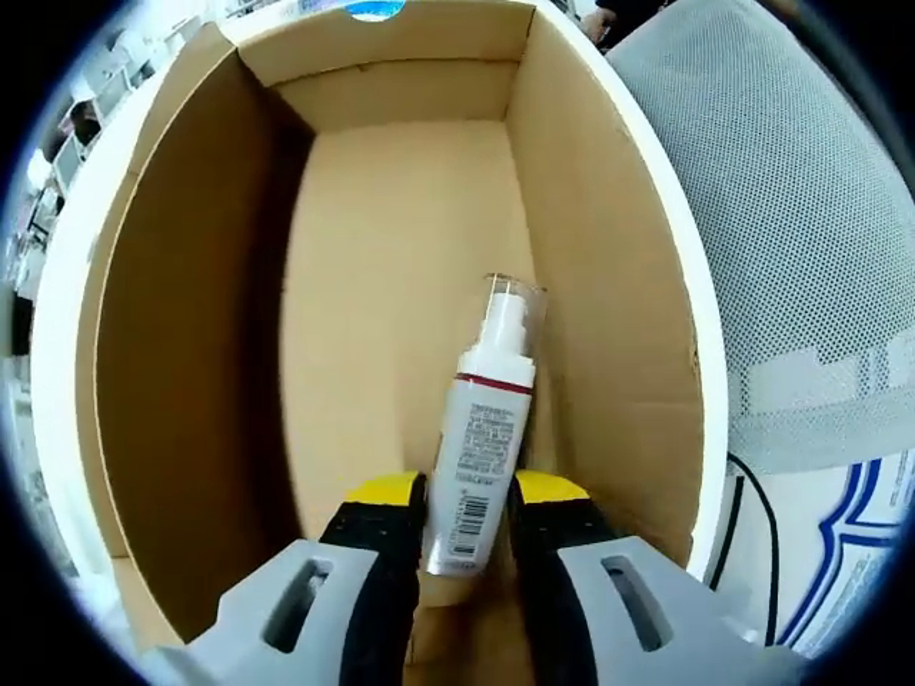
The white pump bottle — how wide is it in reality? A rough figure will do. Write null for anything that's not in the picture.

Just about 3 centimeters.

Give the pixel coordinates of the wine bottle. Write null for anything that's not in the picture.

null

